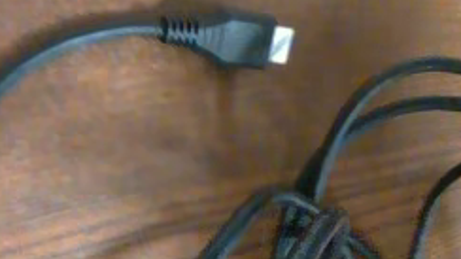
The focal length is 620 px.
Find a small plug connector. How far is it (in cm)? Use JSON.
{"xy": [240, 38], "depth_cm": 23.0}
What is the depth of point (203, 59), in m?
0.230
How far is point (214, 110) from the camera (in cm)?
23.2
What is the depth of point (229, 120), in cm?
23.7
